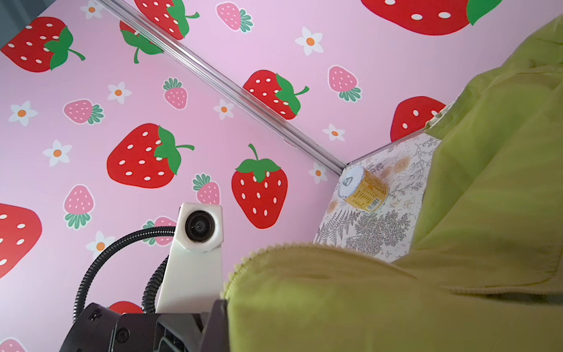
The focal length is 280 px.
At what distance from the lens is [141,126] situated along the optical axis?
27.63 inches

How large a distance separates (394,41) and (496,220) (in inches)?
13.77

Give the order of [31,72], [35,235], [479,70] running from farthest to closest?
[31,72] > [35,235] > [479,70]

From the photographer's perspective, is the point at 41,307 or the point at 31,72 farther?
the point at 31,72

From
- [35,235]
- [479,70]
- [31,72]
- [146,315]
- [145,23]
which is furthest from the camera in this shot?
[145,23]

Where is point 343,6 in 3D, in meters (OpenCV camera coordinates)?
(0.106, -0.286, 0.512)

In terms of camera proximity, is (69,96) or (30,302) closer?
(30,302)

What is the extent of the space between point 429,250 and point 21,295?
0.748 meters

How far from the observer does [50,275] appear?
0.552 metres

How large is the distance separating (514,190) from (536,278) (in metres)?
0.077

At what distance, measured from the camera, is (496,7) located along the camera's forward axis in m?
0.434

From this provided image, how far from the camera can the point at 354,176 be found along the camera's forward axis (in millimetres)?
610

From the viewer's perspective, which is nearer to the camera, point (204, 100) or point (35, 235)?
point (35, 235)

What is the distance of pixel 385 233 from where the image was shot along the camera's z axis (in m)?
0.535

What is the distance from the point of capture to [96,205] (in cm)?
61.8

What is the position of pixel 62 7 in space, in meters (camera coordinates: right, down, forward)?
(-0.623, -0.451, 0.678)

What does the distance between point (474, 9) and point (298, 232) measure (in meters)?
0.573

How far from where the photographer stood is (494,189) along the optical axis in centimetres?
31.9

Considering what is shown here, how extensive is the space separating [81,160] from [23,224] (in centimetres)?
18.0

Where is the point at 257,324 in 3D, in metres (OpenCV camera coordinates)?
(-0.010, 0.054, 0.114)

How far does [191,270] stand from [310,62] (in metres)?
0.559

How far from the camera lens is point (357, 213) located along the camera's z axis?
647 mm

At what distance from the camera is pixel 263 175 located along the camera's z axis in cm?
81.3
